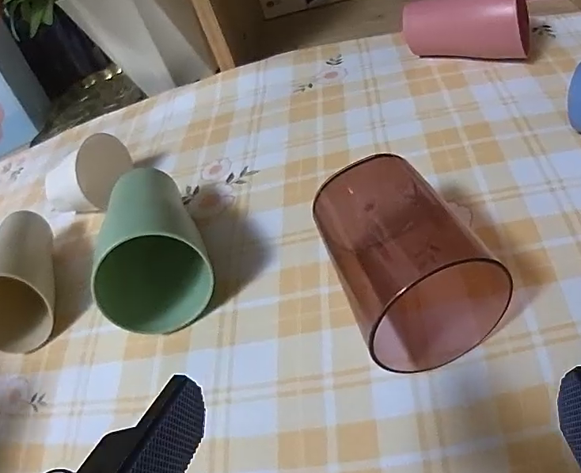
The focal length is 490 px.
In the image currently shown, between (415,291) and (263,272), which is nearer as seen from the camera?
(415,291)

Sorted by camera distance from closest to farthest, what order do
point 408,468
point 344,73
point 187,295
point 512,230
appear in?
1. point 408,468
2. point 512,230
3. point 187,295
4. point 344,73

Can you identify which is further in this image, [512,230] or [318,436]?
[512,230]

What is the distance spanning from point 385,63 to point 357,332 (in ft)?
0.95

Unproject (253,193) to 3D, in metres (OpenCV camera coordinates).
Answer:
(-0.028, -0.032, 0.362)

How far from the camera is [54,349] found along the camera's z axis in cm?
32.4

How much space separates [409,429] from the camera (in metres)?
0.21

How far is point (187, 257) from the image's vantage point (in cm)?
32.2

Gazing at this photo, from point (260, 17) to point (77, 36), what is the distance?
33.7cm

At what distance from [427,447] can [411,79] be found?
0.32m

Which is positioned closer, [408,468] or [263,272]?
[408,468]

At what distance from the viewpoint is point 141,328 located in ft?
0.95

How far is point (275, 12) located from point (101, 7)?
289mm

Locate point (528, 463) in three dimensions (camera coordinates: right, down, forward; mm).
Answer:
(100, 99, 177)

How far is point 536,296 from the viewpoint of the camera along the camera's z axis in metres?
0.23

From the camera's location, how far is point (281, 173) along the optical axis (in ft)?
1.21

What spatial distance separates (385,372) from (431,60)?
0.31 metres

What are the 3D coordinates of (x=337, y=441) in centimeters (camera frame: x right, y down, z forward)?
(2.0, 9.7, 21.7)

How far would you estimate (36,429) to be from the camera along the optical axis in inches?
10.98

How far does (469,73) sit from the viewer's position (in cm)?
39.1

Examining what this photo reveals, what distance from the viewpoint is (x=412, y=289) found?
7.66 inches

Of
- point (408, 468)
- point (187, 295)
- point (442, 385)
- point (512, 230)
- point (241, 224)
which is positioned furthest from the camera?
point (241, 224)

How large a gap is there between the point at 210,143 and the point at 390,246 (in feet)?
0.90
